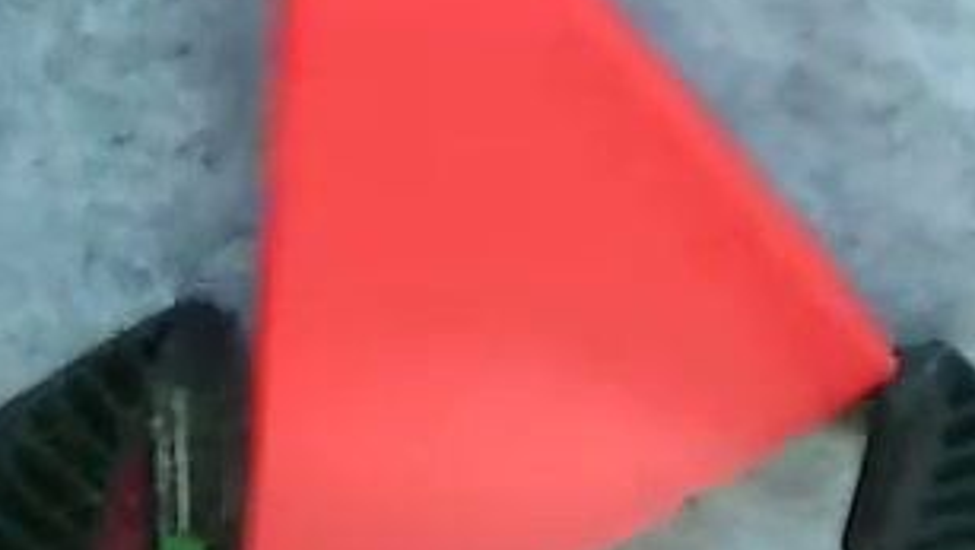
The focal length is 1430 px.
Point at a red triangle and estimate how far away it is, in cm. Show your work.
Position in the image: (547, 316)
Opposite edges: (268, 210), (819, 250)
Size in the image = sqrt((819 - 268)**2 + (250 - 210)**2) = 552 px
Actual size ~ 4.1 cm
Distance = focal length * actual size / size in the image = 1430 * 4.1 / 552 = 10.6 cm
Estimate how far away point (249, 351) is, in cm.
11.3
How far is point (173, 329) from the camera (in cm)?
11.1
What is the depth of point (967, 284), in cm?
11.1
